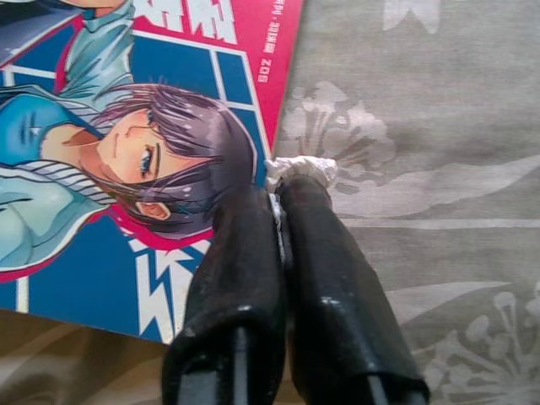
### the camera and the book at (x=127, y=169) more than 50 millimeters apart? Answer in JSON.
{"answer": true}

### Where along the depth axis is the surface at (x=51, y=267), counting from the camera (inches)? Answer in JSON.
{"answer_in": 4.0}

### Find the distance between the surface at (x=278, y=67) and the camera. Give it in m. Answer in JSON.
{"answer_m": 0.121}

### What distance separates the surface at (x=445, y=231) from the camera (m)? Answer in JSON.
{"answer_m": 0.125}

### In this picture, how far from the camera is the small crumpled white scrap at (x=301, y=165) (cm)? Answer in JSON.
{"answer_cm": 12.0}

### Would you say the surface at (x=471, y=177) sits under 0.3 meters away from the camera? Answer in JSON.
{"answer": true}

